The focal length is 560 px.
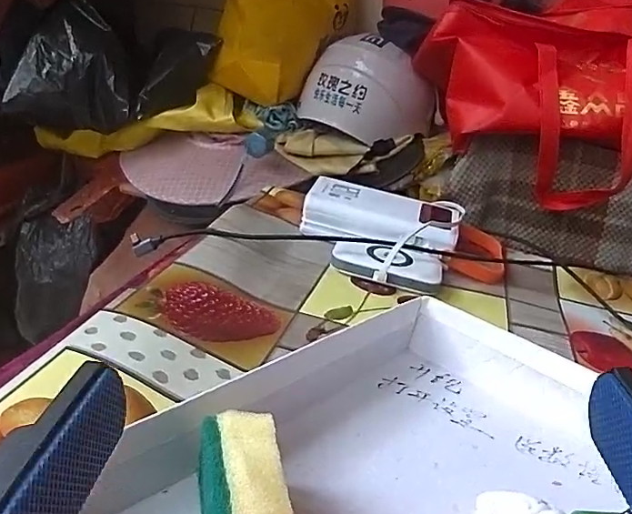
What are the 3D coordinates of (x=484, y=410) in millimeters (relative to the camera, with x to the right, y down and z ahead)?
(100, 94, 318)

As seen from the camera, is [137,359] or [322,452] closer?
[322,452]

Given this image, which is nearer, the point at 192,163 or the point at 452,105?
the point at 452,105

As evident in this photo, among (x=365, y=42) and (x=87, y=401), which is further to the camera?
(x=365, y=42)

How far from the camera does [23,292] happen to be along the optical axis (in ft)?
2.932

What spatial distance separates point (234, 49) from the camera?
2.640ft

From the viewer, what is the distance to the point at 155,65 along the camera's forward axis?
82.5cm

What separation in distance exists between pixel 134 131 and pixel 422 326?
25.48 inches

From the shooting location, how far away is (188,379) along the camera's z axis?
0.991 feet

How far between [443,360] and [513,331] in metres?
0.099

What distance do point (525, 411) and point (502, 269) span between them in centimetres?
22.0

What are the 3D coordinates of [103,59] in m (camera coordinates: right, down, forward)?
(-0.331, -0.296, 0.779)

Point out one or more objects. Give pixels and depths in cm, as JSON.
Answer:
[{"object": "white tray", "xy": [460, 328], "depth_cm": 35.1}]

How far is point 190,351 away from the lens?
0.324m

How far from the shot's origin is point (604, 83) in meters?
0.595

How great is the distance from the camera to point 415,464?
270mm

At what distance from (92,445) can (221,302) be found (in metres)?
0.292

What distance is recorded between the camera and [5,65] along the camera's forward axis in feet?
2.506
